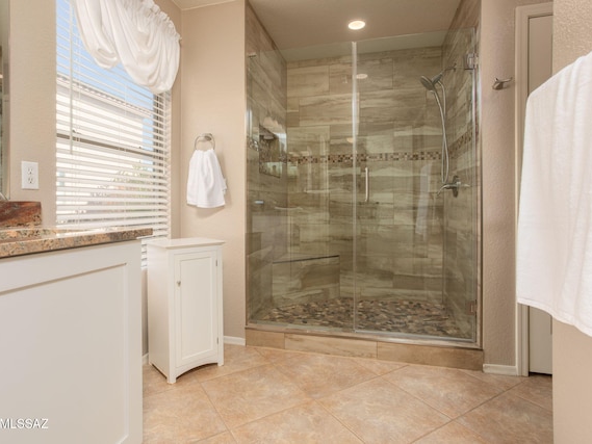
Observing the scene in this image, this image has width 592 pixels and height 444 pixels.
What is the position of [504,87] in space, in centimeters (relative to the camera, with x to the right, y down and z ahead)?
(126, -81, 191)

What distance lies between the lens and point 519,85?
74.1 inches

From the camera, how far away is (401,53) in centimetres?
283

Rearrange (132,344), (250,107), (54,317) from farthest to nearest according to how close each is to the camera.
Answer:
(250,107) > (132,344) > (54,317)

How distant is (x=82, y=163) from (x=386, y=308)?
247 cm

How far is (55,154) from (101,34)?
2.18ft

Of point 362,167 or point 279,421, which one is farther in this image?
point 362,167

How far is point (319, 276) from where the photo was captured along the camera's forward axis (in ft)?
10.0

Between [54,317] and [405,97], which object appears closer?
[54,317]

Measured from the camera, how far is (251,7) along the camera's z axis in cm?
243

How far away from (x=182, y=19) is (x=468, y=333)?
3096mm

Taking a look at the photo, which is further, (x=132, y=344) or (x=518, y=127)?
(x=518, y=127)

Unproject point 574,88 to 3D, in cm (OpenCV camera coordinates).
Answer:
(74, -36, 85)

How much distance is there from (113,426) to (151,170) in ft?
5.26

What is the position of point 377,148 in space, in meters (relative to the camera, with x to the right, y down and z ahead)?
(0.76, -0.69, 2.94)

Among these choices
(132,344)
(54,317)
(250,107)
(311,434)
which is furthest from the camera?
(250,107)

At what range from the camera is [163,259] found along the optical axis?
1.79 meters

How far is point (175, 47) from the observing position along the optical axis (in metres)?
2.25

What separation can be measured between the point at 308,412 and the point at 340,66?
2.82 meters

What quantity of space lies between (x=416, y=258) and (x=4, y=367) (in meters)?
2.92

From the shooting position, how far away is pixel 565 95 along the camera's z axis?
885 millimetres

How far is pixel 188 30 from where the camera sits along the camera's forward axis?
7.91ft

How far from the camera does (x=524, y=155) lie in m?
1.08
